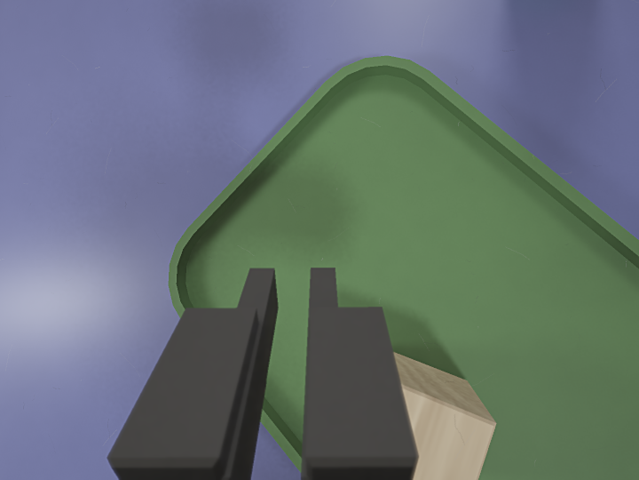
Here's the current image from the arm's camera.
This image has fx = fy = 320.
Could you estimate how far the cube seen at x=445, y=422 is from the camera in inches? Answer in a sentence. The camera's distance to the cube seen at x=445, y=422 comes out to 4.7 in.
Which is nearer to the camera, would you say: pixel x=61, y=95 or pixel x=440, y=283? Answer in a sentence. For pixel x=61, y=95 versus pixel x=440, y=283, closer to the camera is pixel x=440, y=283.
Which of the tray seen at x=437, y=267 and pixel x=81, y=208 is the camera farther from? Answer in a sentence. Looking at the tray seen at x=437, y=267 and pixel x=81, y=208, the one further back is pixel x=81, y=208.
Length of the straight line joining the cube seen at x=445, y=422 and the tray seen at x=437, y=267 in inches? Answer in a sentence. A straight line from the cube seen at x=445, y=422 to the tray seen at x=437, y=267 would be 2.9 in long.
Which is nearer to us in this shot, pixel x=6, y=91 or pixel x=135, y=302? Answer in a sentence. Between pixel x=135, y=302 and pixel x=6, y=91, the nearer to the camera turns out to be pixel x=135, y=302.
Pick the farther one: pixel x=337, y=236 or pixel x=32, y=314. Answer in a sentence. Of pixel x=337, y=236 and pixel x=32, y=314, the one sitting further away is pixel x=32, y=314.
